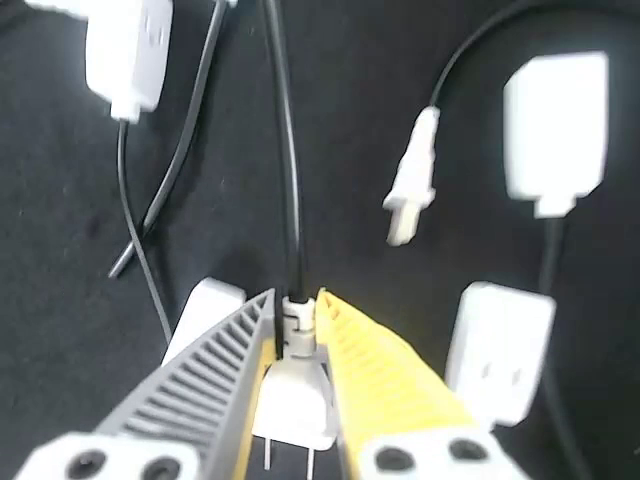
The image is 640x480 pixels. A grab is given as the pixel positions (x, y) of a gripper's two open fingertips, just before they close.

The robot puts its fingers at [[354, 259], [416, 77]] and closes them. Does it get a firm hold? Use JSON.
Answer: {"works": false, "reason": "slips"}

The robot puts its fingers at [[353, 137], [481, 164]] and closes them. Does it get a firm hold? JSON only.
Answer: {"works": true}

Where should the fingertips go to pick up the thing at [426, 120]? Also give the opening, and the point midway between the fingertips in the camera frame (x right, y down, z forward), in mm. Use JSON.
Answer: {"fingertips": [[371, 161], [457, 191]], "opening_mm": 37, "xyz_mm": [44, -24, 187]}

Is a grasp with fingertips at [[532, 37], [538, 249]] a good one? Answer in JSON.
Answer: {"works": true}

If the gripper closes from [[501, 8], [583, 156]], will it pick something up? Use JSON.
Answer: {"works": false, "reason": "finger_hits_object"}

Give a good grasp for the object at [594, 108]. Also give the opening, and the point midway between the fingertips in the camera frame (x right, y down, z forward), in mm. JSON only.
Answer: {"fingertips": [[481, 145], [614, 140]], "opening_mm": 52, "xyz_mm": [96, -37, 183]}

